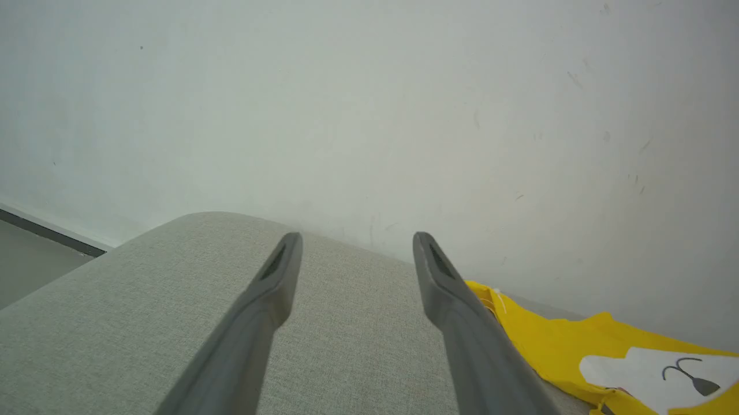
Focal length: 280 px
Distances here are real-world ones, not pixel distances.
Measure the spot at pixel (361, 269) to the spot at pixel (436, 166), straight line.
Roughly 23.7 cm.

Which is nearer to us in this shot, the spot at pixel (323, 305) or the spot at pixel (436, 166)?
The spot at pixel (323, 305) is closest.

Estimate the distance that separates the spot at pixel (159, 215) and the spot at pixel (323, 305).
Best guess: 59.8 cm.

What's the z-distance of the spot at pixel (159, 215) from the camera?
Roughly 68.3 cm from the viewpoint.

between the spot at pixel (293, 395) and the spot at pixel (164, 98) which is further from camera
The spot at pixel (164, 98) is more distant.

